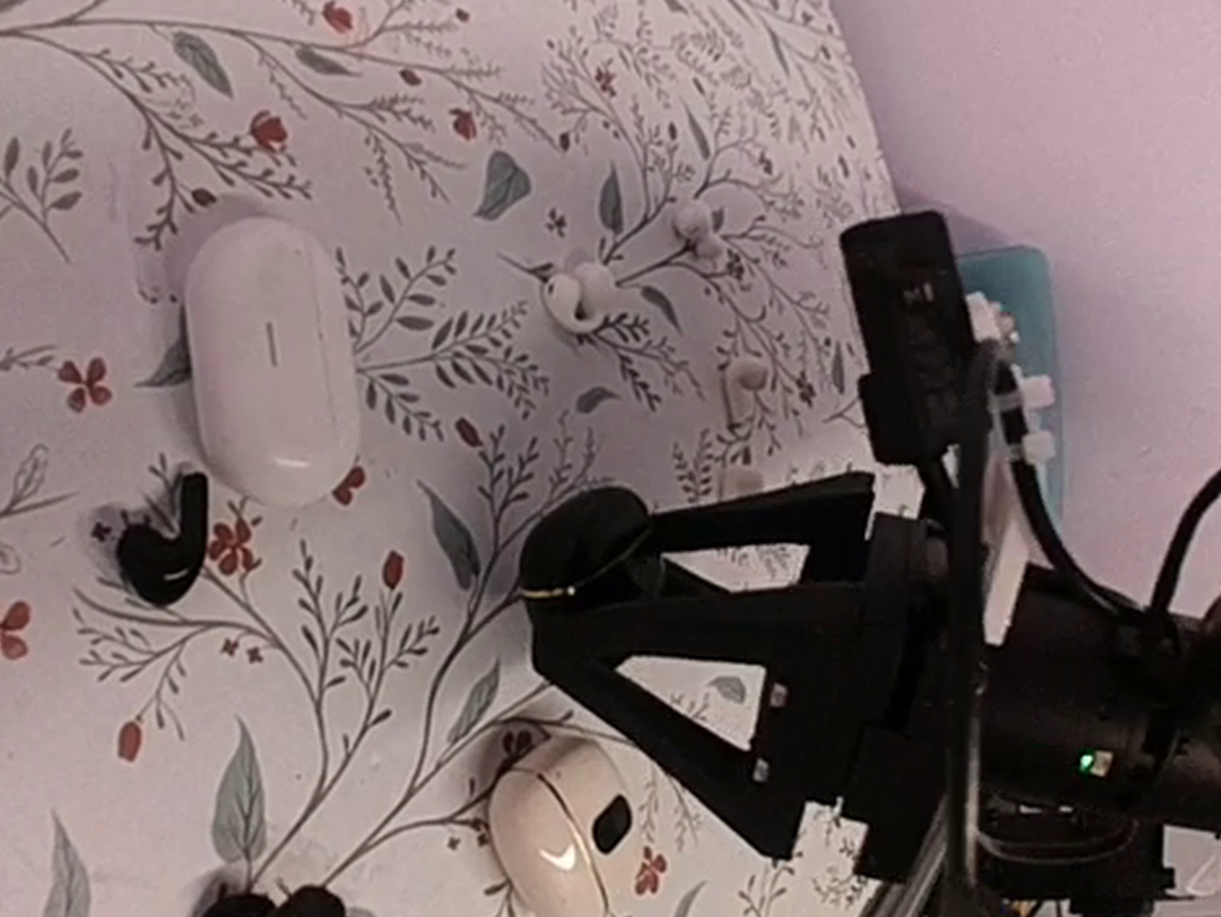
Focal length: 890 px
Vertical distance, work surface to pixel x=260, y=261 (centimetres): 2.3
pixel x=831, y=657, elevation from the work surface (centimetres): 10.6
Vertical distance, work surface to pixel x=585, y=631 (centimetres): 4.3
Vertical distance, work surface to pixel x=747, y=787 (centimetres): 7.7
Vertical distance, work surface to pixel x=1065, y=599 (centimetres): 14.6
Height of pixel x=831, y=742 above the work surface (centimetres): 10.2
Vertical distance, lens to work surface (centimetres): 18.5
